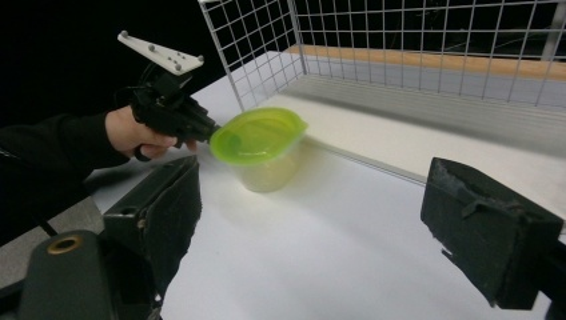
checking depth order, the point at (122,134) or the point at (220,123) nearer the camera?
the point at (122,134)
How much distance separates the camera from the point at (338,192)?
31.1 centimeters
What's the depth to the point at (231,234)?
30.4 centimeters
